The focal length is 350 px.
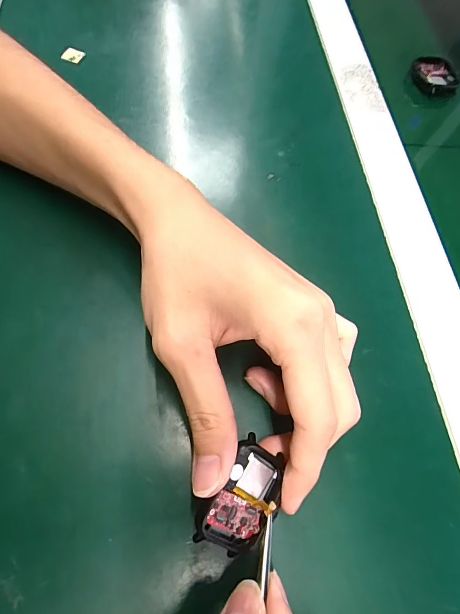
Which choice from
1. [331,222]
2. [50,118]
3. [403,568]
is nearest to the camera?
[403,568]

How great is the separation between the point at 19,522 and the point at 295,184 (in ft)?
0.875

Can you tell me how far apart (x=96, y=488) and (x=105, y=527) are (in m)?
0.018

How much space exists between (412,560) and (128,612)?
137 mm

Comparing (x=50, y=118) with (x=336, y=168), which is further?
(x=336, y=168)

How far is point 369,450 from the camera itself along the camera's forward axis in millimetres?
189

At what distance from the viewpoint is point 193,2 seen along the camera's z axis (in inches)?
13.92

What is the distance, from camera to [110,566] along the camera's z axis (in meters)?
0.157

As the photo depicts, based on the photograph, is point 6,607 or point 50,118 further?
point 50,118

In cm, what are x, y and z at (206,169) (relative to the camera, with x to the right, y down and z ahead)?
(-1.8, -10.3, 27.0)

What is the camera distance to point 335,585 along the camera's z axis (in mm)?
164

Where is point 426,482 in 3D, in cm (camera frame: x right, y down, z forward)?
(10.4, 9.3, 18.6)

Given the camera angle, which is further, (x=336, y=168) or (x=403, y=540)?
(x=336, y=168)

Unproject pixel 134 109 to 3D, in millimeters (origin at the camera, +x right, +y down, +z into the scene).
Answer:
(-76, -156, 282)

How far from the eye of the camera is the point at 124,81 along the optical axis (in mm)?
297

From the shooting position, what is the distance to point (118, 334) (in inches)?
7.91

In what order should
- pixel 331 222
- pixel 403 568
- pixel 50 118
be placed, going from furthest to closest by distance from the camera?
pixel 331 222 → pixel 50 118 → pixel 403 568

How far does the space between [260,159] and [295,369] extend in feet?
0.626

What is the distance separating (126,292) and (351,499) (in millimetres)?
167

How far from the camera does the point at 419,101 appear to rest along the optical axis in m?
0.350

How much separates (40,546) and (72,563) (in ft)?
0.055

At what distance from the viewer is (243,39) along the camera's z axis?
0.340 meters

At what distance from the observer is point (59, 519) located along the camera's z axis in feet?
0.525
